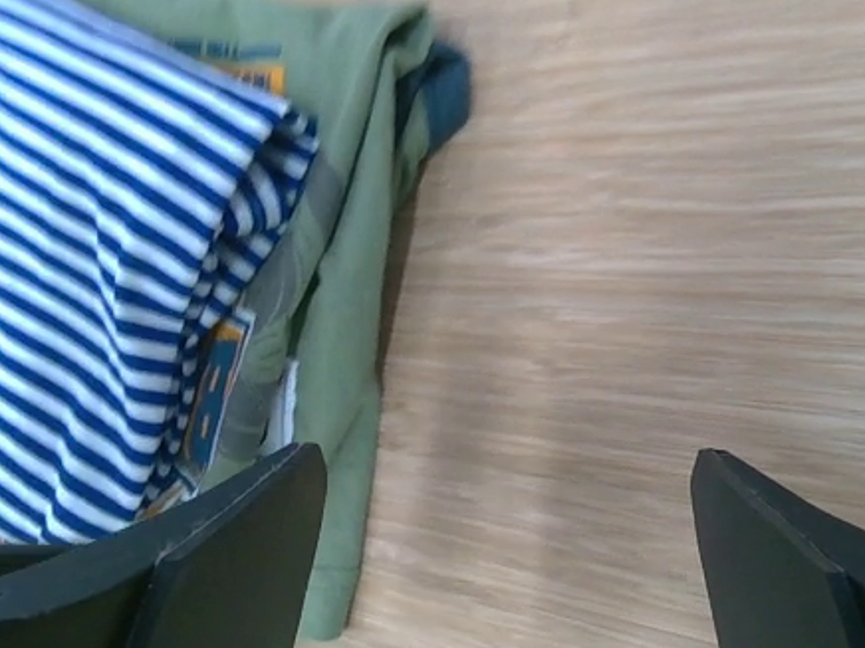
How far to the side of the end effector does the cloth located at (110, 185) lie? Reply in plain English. 12.0 cm left to line up with the cloth located at (110, 185).
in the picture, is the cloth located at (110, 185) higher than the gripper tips Yes.
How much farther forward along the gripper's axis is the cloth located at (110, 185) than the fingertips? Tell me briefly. 11.1 cm more.
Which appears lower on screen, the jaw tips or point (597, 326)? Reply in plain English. The jaw tips are lower in the camera image.
